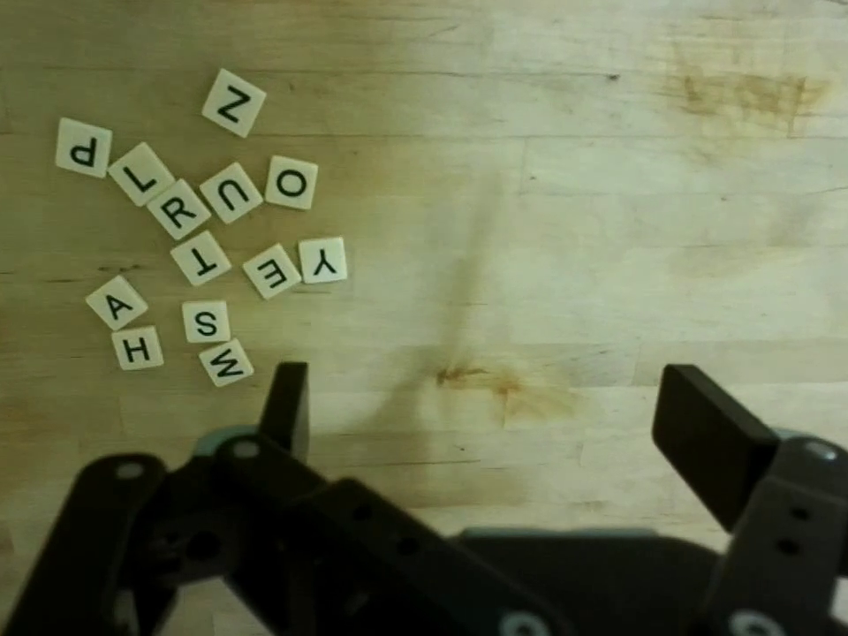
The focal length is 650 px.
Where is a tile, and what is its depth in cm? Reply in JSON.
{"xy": [84, 140], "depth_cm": 24.5}
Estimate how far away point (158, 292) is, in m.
0.277
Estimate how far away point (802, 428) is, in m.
0.330
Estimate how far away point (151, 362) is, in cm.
28.6
